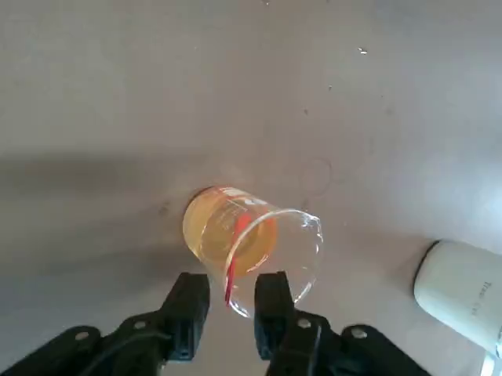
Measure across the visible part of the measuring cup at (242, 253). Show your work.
Actual span ≈ 11.0 cm
Endpoints: (184, 233), (314, 278)
Apparent span = √((314 - 184)² + (278 - 233)²) = 138 px
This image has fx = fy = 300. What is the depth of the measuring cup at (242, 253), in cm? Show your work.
Depth = focal length · actual span / apparent span = 300 · 11.0 / 138 = 23.9 cm
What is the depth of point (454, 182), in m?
0.465
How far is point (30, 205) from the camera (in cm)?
20.4
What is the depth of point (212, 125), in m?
0.254
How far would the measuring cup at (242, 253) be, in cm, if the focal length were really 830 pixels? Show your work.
Depth = focal length · actual span / apparent span = 830 · 11.0 / 138 = 66.2 cm
